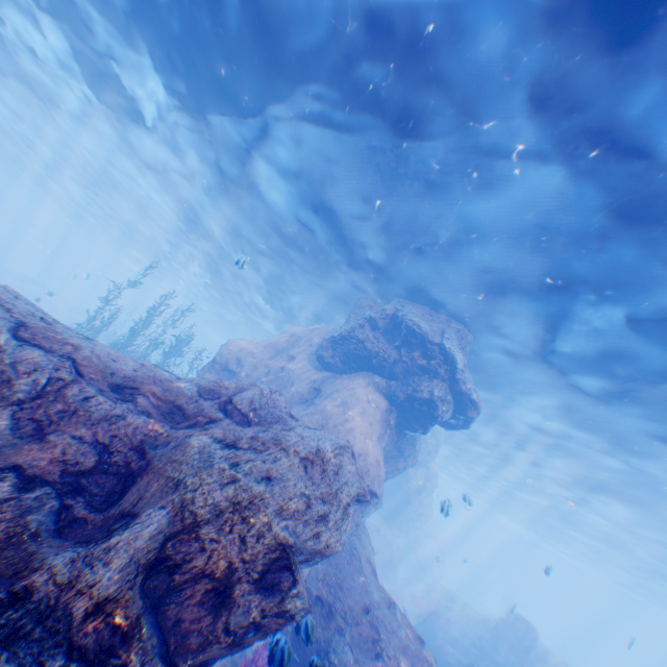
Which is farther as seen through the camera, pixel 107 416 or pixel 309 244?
pixel 309 244

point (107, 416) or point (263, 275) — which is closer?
point (107, 416)

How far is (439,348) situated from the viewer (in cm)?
1287

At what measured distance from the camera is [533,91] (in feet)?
21.5

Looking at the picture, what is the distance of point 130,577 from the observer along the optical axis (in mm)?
2934

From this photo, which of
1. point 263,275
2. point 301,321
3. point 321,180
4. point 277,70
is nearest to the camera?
point 277,70

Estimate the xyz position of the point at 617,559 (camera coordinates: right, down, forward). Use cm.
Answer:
(2792, 2218, 3278)

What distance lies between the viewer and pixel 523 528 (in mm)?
48844

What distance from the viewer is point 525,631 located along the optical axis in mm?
19000

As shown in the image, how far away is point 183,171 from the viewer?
56.6 feet

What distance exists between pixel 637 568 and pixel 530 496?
473 inches

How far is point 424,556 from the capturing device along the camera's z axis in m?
32.8

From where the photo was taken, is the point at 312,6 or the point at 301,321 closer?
the point at 312,6

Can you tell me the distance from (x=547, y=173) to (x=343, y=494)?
26.8 ft

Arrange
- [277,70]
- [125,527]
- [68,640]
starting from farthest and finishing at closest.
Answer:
[277,70]
[125,527]
[68,640]

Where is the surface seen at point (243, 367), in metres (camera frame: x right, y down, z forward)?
(-4.21, 1.58, 15.58)

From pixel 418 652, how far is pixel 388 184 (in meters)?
12.1

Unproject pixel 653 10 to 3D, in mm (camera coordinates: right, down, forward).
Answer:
(4782, -4813, 4977)

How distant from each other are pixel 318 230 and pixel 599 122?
1022cm

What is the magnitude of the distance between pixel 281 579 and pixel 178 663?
1.16m

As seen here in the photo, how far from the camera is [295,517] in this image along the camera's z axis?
167 inches

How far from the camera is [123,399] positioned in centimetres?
507

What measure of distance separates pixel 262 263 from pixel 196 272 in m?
14.5
